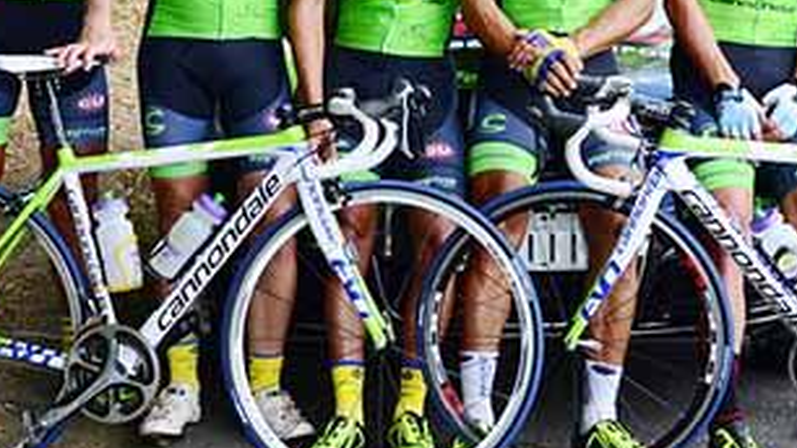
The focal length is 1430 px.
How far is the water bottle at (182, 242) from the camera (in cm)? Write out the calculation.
Opposite edges: (219, 197), (154, 274)
Physical size: about 25.2 cm
Size in pixels = sqrt((219 - 154)^2 + (274 - 197)^2) = 101 px
Distance = focal length * physical size / size in pixels = 1430 * 25.2 / 101 = 356.8 cm
